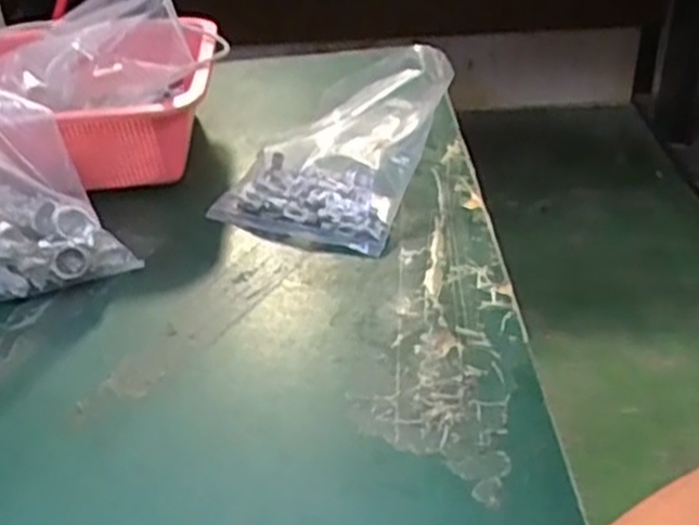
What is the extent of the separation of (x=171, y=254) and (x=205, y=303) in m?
0.073

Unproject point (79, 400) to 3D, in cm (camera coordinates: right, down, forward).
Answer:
(-15.1, 7.7, 45.1)

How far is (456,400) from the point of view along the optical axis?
1.422ft

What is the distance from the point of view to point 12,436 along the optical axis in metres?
0.435

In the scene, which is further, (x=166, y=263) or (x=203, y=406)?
(x=166, y=263)

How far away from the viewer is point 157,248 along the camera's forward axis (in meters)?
0.584

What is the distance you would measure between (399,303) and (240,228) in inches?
5.77

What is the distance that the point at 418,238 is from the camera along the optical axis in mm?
569

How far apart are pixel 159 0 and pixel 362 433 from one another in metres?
0.389

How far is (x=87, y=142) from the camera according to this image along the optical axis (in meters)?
0.613

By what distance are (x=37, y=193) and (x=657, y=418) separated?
3.875 feet

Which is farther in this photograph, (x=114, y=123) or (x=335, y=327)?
(x=114, y=123)

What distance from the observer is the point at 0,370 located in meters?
0.482

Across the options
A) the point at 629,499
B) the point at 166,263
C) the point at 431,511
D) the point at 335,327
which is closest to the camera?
the point at 431,511

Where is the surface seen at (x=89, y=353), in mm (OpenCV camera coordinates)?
(-156, 54, 484)

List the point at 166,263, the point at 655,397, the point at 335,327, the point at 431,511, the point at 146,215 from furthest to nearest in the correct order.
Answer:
the point at 655,397, the point at 146,215, the point at 166,263, the point at 335,327, the point at 431,511

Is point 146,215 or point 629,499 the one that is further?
point 629,499

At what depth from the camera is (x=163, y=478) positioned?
39.7cm

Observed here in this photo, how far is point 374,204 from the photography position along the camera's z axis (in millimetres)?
590

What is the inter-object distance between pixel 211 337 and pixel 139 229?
157 mm

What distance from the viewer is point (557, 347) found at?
160.1cm

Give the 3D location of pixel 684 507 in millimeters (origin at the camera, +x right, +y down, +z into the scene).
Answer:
(123, 90, 300)

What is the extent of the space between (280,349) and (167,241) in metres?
0.165
